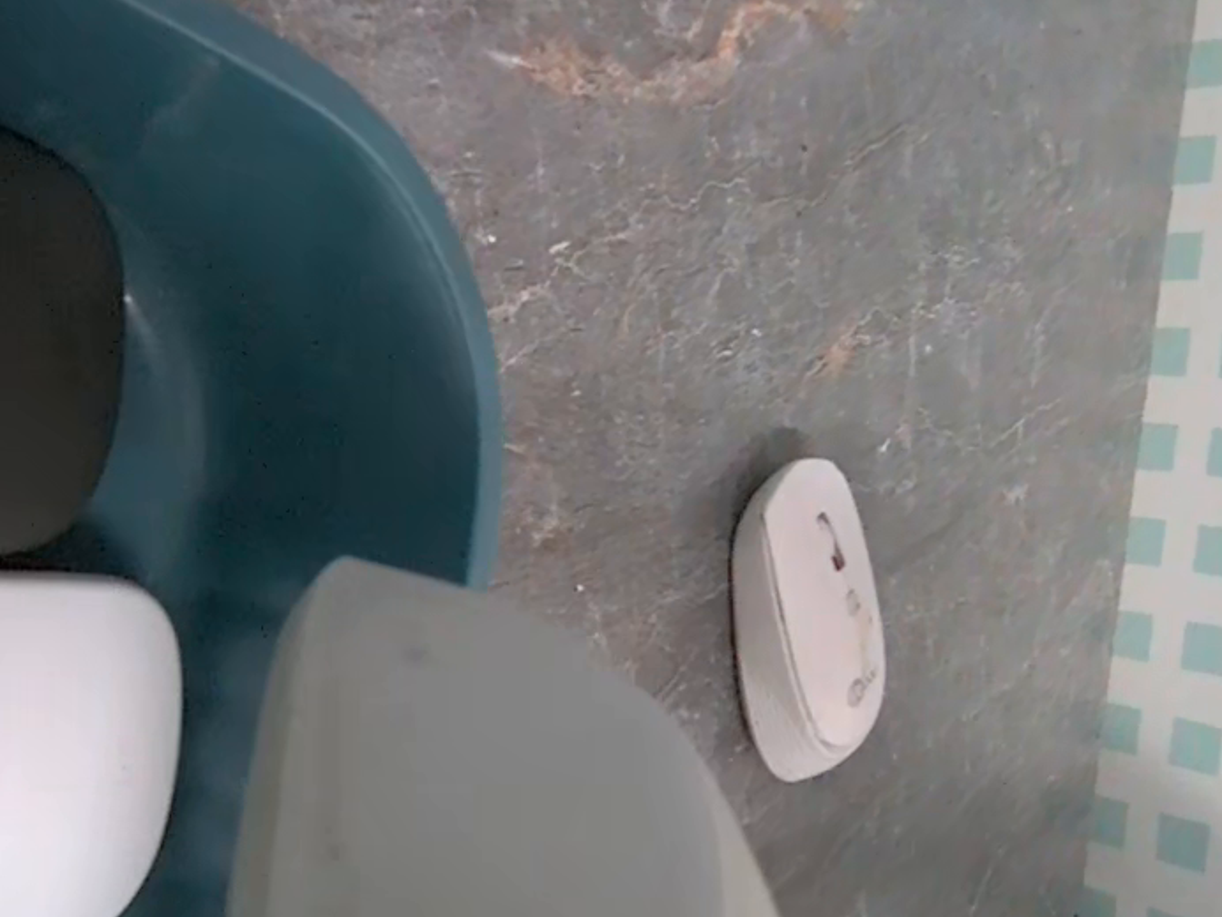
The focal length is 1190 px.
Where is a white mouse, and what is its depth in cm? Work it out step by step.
Pixel: (806, 613)
Edges: (788, 464), (826, 769)
Size in pixels = sqrt((826 - 788)**2 + (769 - 464)**2) = 307 px
Actual size ~ 8.9 cm
Distance from the camera = focal length * actual size / size in pixels = 1190 * 8.9 / 307 = 34.5 cm
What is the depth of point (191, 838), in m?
0.203
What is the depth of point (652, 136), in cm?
31.1
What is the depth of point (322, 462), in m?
0.192
